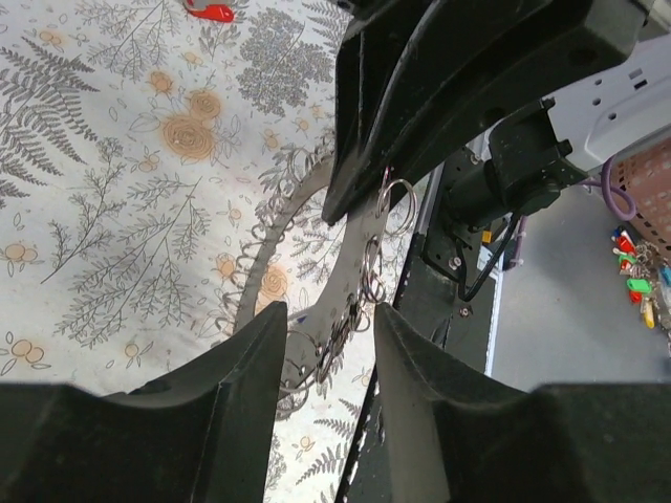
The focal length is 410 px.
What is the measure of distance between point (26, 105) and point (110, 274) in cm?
13.7

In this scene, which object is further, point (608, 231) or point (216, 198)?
point (608, 231)

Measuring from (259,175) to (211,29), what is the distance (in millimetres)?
163

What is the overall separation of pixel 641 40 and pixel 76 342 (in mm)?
310

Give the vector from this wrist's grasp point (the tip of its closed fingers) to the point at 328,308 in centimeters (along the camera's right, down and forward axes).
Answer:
(0.0, 0.1, 0.3)

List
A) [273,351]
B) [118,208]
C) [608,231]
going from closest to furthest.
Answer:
[273,351] < [118,208] < [608,231]

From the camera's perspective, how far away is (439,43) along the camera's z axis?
0.12m

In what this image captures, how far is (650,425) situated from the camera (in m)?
0.03

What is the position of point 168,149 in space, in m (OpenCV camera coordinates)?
(-0.138, -0.087, 0.329)

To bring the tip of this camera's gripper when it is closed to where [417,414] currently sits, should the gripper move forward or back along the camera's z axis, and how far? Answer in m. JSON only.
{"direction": "back", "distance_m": 0.075}

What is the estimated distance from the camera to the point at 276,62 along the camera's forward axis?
1.404 ft

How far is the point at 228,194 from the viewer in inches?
13.51

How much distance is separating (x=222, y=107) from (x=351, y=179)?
10.18 inches

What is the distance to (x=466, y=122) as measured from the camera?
0.465 feet

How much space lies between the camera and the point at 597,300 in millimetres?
585

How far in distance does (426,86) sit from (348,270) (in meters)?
0.07

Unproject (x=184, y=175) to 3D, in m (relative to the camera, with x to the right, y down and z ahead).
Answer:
(-0.124, -0.066, 0.329)

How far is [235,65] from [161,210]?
17.9 cm

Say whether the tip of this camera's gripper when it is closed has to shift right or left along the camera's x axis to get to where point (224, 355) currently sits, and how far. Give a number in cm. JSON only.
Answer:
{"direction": "left", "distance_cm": 2.2}

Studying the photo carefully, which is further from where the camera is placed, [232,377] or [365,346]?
[365,346]

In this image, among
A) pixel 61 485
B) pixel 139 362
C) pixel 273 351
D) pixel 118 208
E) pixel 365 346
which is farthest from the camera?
pixel 365 346

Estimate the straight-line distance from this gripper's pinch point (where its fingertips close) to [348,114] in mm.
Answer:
88

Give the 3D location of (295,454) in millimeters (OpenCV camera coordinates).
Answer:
(-31, 144, 295)

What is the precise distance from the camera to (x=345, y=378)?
0.34m

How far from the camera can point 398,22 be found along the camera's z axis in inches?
5.60

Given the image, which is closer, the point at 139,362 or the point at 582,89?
the point at 139,362

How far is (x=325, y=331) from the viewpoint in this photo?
147 millimetres
